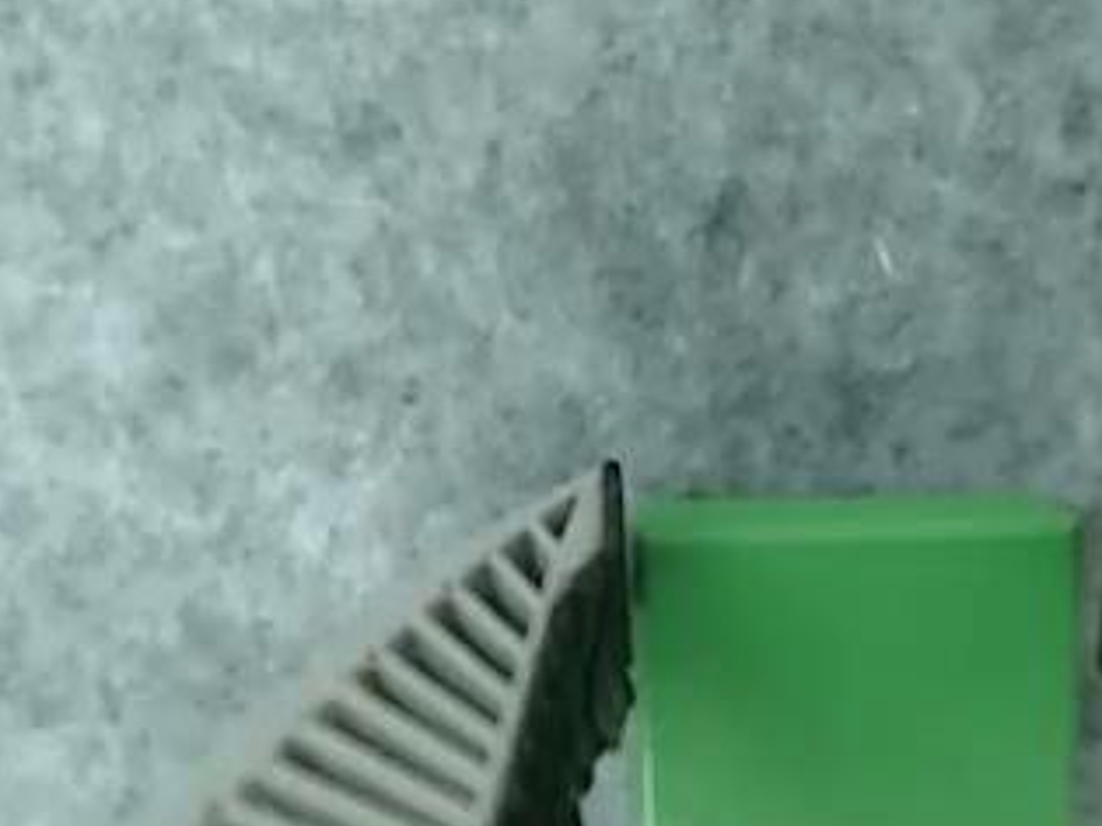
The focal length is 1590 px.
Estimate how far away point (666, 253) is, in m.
0.131
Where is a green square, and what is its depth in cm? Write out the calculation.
Pixel: (855, 666)
Opposite edges: (641, 728), (1075, 728)
Span in pixels = 1075 − 641 = 434 px
Real span ≈ 3.5 cm
Distance from the camera = focal length × real span ÷ span in pixels = 1590 × 3.5 ÷ 434 = 12.8 cm
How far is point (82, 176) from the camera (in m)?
0.125
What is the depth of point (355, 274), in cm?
12.8
